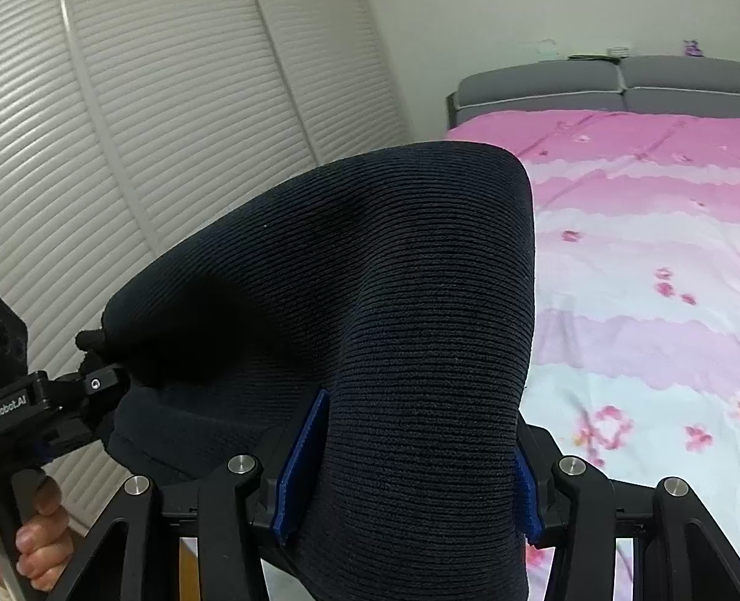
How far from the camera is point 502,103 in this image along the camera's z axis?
5.273 ft

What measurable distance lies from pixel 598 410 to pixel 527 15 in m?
2.045

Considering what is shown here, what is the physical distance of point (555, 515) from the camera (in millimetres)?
62

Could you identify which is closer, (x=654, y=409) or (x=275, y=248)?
(x=275, y=248)

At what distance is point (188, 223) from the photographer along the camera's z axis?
1.234m

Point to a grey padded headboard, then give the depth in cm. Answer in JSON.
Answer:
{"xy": [618, 86], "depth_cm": 126.6}

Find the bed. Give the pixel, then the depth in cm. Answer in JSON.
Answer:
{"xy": [703, 300], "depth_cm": 47.3}

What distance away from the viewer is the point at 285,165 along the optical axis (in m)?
1.585

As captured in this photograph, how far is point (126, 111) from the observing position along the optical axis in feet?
3.105

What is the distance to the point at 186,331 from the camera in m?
0.136

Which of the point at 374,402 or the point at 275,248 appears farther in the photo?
the point at 275,248

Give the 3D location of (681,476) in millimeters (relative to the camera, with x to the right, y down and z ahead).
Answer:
(400, 239, 322)

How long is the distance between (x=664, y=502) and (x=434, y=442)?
57 mm

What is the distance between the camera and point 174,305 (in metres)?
0.128

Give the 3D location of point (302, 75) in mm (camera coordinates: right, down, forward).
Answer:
(-350, -1083, 1563)

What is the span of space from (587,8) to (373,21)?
130.9 cm

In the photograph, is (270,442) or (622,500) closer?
(622,500)

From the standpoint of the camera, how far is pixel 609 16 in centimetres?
120.3

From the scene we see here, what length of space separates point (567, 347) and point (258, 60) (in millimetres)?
1613
